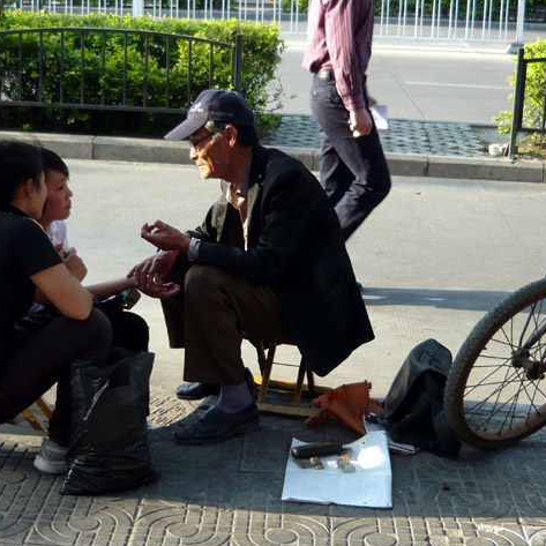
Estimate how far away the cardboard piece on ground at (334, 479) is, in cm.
372.7
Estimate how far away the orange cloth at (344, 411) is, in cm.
415.6
